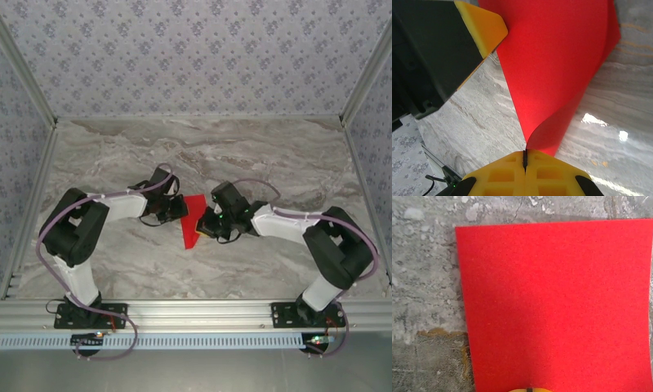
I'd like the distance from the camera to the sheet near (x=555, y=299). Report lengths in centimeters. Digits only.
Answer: 8.8
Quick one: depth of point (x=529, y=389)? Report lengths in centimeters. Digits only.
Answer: 8.6
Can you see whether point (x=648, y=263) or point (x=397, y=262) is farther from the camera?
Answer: point (x=648, y=263)
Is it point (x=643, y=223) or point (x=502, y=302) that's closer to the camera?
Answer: point (x=502, y=302)
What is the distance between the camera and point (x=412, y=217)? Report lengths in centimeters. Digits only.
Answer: 6.3
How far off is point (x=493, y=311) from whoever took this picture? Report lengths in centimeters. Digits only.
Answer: 7.7
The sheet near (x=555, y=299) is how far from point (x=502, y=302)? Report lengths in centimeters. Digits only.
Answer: 2.2
